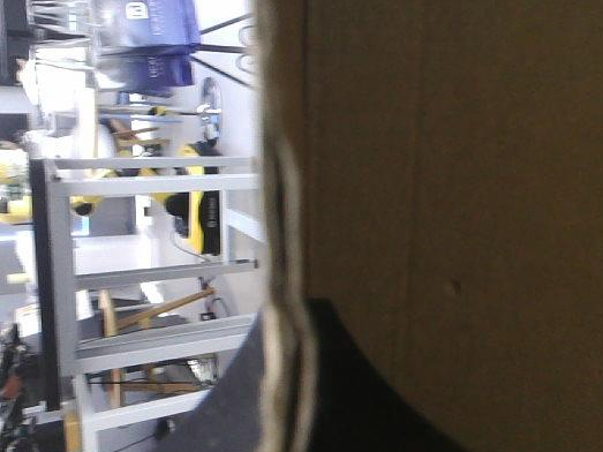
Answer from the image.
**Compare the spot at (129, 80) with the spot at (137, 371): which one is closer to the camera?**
spot at (129, 80)

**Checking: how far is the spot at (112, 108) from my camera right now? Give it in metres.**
4.62

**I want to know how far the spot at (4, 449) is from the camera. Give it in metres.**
1.98

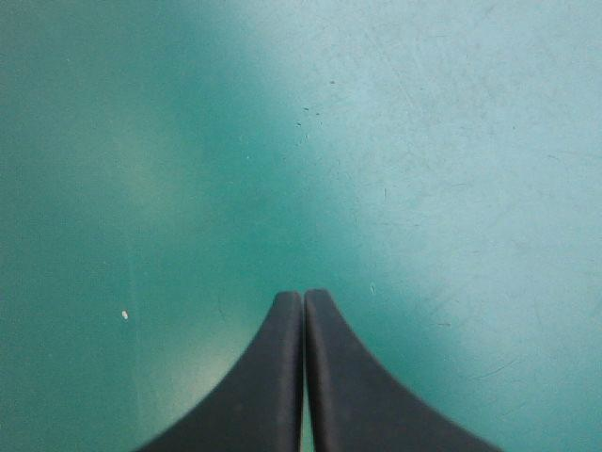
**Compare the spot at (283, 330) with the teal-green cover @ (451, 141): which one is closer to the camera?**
spot at (283, 330)

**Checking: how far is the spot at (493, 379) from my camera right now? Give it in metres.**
0.29

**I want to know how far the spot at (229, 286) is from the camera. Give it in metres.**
0.34

